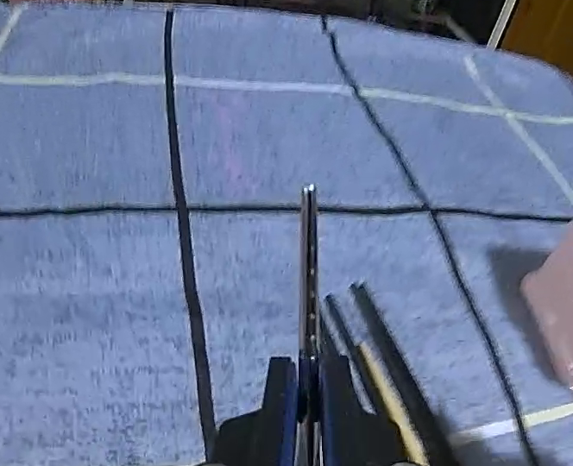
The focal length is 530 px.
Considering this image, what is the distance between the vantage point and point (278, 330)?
0.887ft

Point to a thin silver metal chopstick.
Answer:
[309,264]

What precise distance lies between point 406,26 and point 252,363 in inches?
56.60

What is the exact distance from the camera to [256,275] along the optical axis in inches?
11.46

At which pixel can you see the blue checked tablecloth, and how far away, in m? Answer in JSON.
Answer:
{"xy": [37, 299], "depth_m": 0.249}

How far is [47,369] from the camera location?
0.226m

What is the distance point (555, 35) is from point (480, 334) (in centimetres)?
157.5

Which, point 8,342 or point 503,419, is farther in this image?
point 503,419

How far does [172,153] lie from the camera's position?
0.349 m

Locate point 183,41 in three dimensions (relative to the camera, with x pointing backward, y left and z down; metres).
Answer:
(-0.457, 0.095, -0.174)

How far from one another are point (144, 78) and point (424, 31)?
52.65 inches

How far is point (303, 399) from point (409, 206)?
258 mm

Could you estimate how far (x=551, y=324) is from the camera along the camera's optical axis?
0.987ft

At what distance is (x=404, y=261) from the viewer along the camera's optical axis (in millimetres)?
320

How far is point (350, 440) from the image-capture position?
0.088 metres

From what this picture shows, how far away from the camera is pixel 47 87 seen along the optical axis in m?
0.376

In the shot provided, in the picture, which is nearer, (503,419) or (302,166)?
(503,419)

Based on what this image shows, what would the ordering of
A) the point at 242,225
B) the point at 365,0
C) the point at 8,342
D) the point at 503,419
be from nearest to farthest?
1. the point at 8,342
2. the point at 503,419
3. the point at 242,225
4. the point at 365,0

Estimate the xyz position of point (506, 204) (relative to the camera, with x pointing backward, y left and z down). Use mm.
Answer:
(-387, -171, -23)
